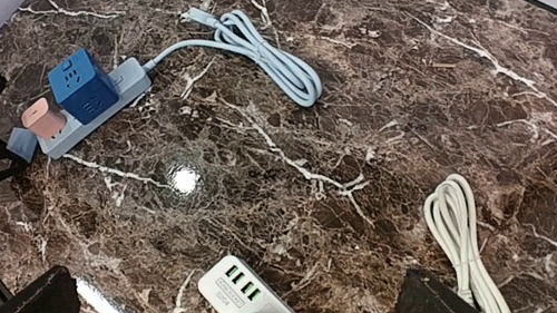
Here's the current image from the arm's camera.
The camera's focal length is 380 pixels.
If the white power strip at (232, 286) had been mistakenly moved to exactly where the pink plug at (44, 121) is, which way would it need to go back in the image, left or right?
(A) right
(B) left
A
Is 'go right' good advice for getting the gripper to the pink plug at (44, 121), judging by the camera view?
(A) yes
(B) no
B
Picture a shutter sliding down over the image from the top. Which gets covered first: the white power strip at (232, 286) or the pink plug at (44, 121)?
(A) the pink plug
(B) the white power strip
A
